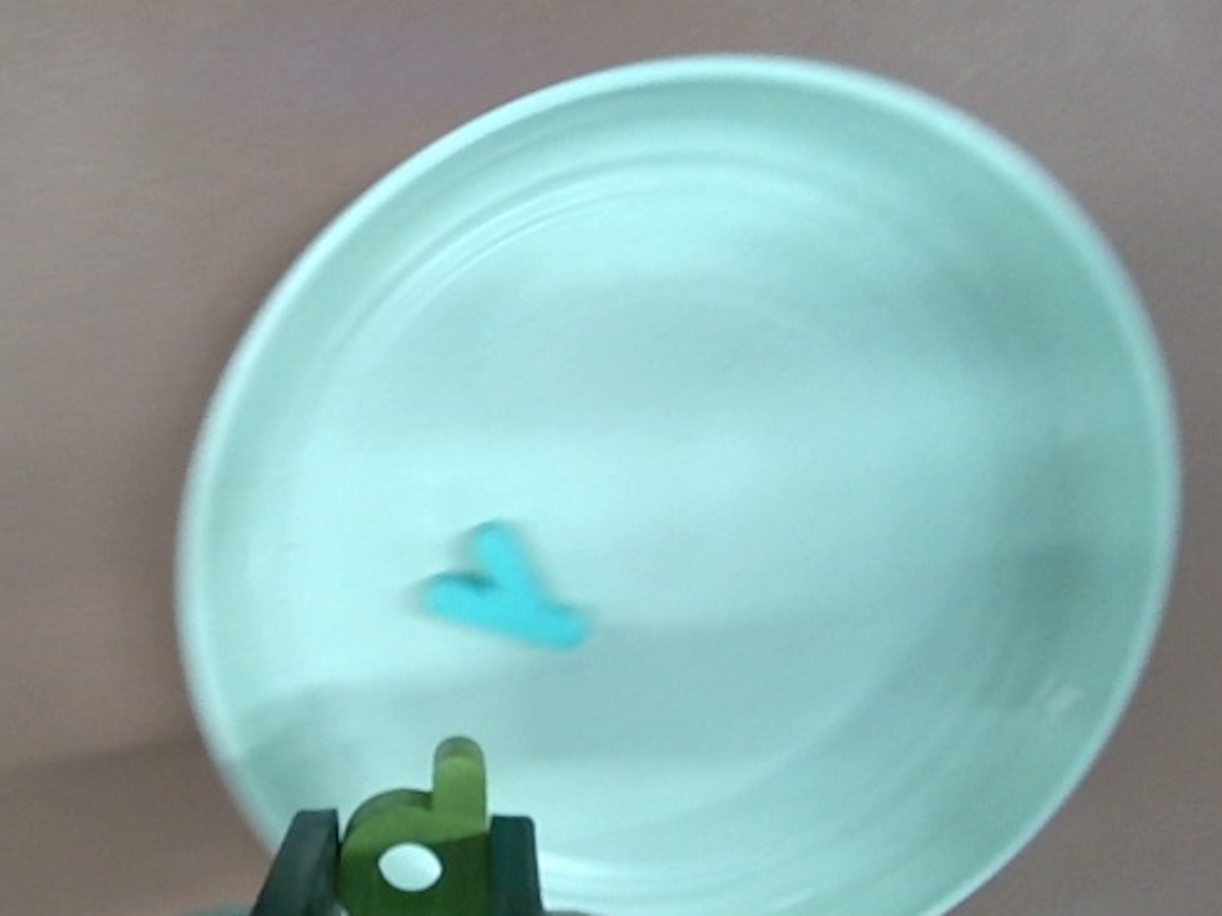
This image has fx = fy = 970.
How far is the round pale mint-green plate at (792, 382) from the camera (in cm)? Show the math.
Real size ≈ 19.4 cm
Edge pixels: (242, 347), (1145, 653)
Size in pixels = √((1145 - 242)² + (653 - 347)²) = 953 px
Distance = focal length × real size / size in pixels = 970 × 19.4 / 953 = 19.7 cm
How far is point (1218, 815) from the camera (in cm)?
24.8
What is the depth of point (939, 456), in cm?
20.7
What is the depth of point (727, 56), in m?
0.187
